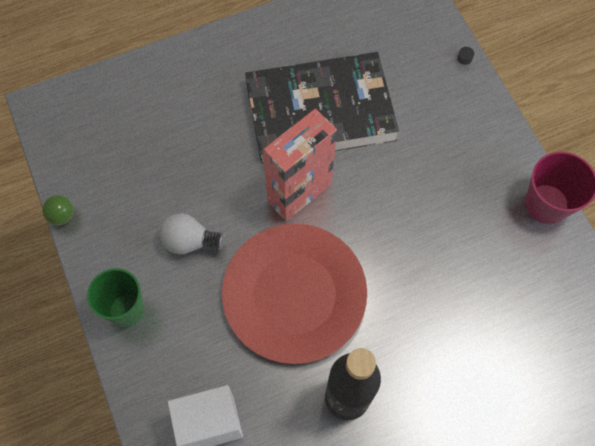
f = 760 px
i need the depth for the box at (300, 164)
[1] 96.2 cm
[2] 174.3 cm
[3] 315.8 cm
[4] 53.1 cm
1
Could you work out the distance between the ball at (57, 209) and the bulb at (187, 235)?
[1] 38.8 cm
[2] 18.9 cm
2
I'd like the distance from the camera to the ball at (57, 209).
[1] 67.2 cm
[2] 105.9 cm
2
Tell me if the spot at pixel (253, 125) is beyond 280 cm from the camera.
[1] Yes
[2] No
2
the camera and the bulb at (187, 235) less than 200 cm apart?
[1] No
[2] Yes
2
Depth reading at the spot at pixel (326, 111)?
[1] 11.6 cm
[2] 24.8 cm
[3] 112.9 cm
[4] 52.9 cm
3
